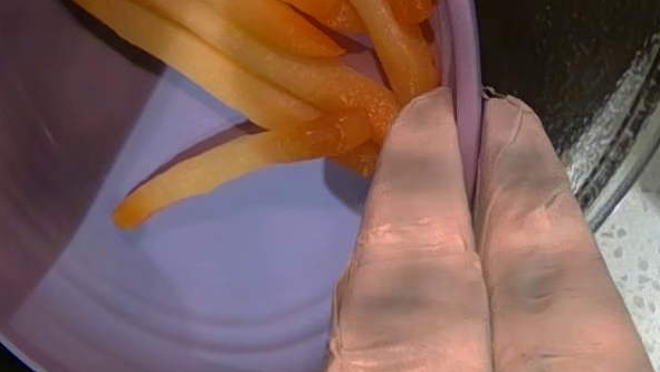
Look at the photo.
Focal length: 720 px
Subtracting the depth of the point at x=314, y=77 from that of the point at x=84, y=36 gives 2.1 inches.
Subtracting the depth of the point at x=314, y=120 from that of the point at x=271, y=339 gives 1.2 inches.
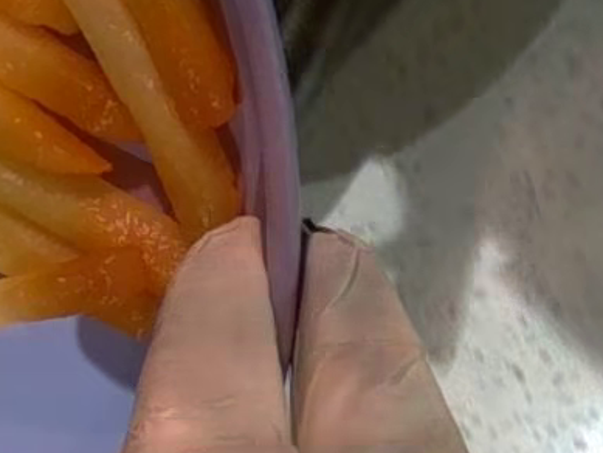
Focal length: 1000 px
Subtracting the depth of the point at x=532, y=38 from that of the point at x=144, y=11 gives -2.6 inches.
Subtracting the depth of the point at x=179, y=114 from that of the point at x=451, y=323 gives 3.3 inches.
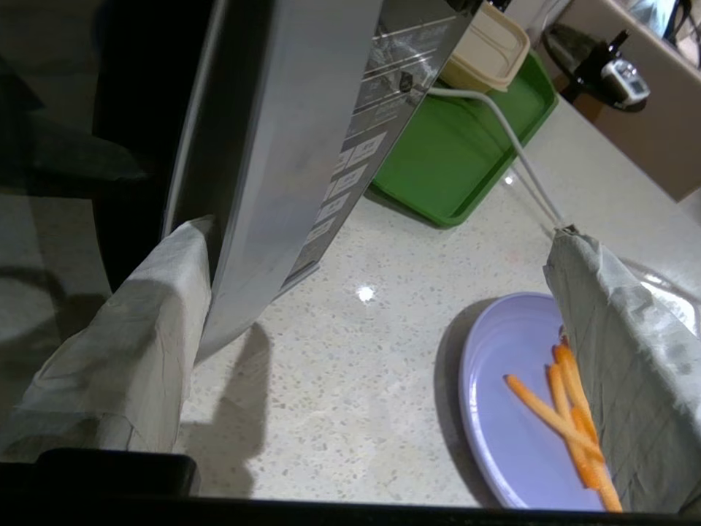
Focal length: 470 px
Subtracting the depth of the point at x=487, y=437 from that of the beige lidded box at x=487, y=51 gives 6.5 inches.
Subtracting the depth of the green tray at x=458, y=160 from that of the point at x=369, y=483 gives -6.8 inches.
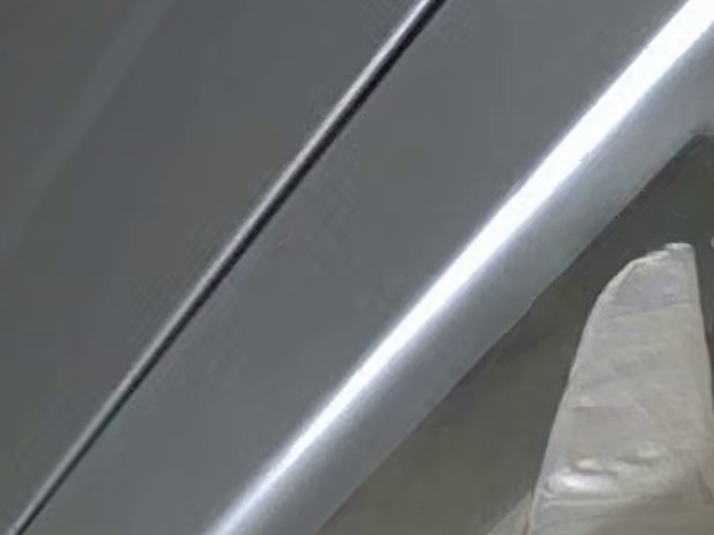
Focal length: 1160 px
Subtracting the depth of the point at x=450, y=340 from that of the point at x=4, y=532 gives 1.8 inches.
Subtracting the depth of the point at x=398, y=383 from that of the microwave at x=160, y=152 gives 1.1 inches.
